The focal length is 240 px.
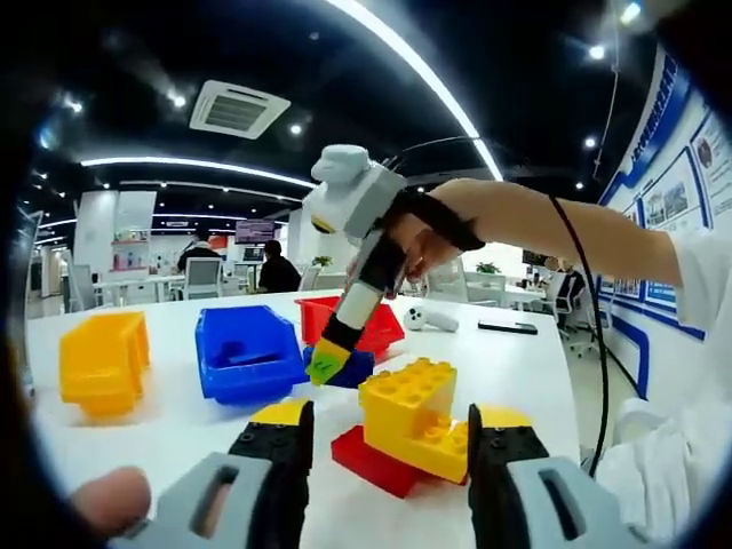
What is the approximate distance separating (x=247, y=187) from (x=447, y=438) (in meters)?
5.487

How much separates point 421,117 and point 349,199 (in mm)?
2970

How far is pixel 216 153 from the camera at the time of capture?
2561 millimetres

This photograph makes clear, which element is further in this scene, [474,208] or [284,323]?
[284,323]

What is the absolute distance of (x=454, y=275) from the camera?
1725mm

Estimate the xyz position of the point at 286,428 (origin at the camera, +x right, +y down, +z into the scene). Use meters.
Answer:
(-0.037, 0.052, 0.078)

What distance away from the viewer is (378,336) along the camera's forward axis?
1.207 feet

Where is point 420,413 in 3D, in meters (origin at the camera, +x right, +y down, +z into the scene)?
(0.020, 0.061, 0.112)

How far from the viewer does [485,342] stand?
472 mm

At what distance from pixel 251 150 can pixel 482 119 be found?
3.169 m

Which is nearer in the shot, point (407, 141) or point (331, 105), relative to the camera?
point (331, 105)

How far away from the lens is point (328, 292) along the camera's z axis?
124.2 cm

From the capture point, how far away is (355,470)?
135mm

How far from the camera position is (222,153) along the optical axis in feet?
8.548

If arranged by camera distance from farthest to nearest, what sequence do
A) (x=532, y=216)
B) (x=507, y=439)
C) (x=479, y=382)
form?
(x=479, y=382)
(x=532, y=216)
(x=507, y=439)

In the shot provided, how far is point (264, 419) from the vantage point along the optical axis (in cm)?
8.2

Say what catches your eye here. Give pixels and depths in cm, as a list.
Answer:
- red block [368, 460]: 13.4 cm
- yellow blocks [414, 412]: 10.8 cm

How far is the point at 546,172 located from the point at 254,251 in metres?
4.617
